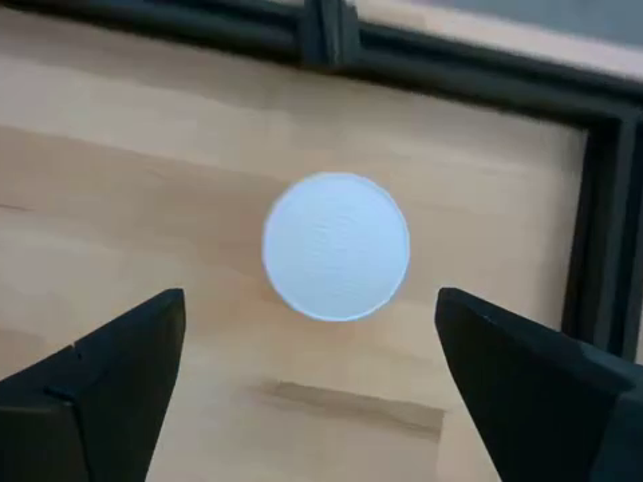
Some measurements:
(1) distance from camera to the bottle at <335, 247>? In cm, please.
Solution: ~14.1 centimeters
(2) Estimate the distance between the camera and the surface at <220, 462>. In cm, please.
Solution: ~18.7 centimeters
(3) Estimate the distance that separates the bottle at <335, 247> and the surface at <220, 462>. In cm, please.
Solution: ~11.8 centimeters
